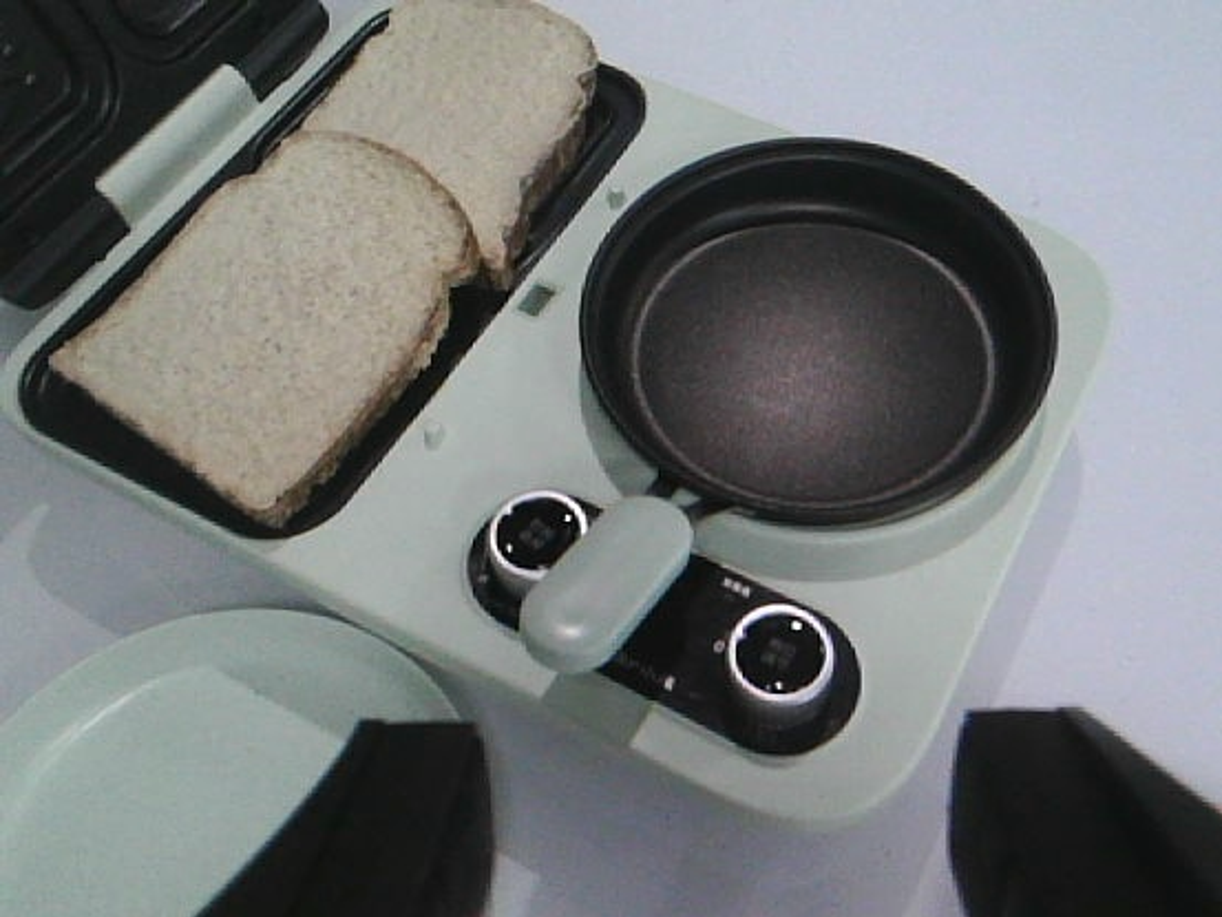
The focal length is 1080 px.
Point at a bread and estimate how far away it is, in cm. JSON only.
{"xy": [288, 314], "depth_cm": 38.1}
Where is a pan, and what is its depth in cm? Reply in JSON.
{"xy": [818, 321], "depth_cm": 40.5}
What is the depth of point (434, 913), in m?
0.090
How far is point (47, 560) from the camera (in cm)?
42.4
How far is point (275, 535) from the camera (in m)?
0.361
